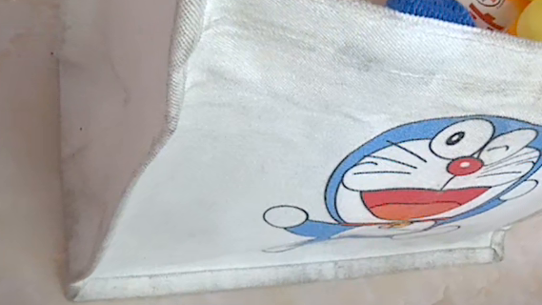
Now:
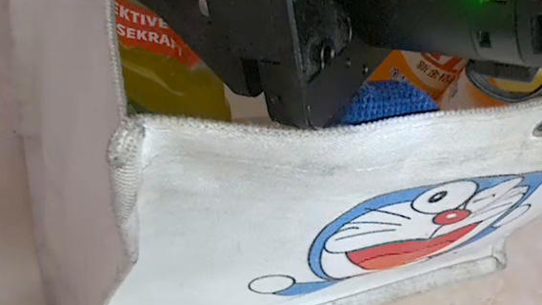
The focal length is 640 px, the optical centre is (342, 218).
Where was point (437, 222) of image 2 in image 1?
[451, 171]
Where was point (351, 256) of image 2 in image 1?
[365, 198]
